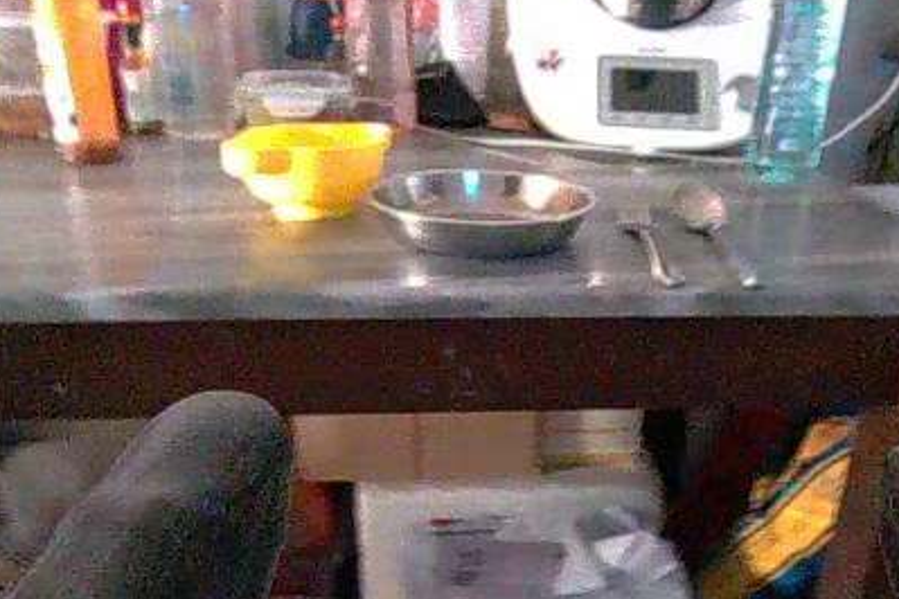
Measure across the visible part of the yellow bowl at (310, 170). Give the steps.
True size ≈ 10.4 cm
Endpoints: (231, 173), (382, 169)
Size in the image = √((382 − 231)² + (173 − 169)²) = 151 px
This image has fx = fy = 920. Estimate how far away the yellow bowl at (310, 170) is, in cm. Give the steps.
Distance from the camera = focal length × true size / size in the image = 920 × 10.4 / 151 = 63.4 cm
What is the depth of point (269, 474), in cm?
9.3
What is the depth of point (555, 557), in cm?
105.2
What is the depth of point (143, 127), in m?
0.929
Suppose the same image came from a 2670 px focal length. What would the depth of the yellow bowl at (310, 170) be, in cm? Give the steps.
Distance from the camera = focal length × true size / size in the image = 2670 × 10.4 / 151 = 183.9 cm
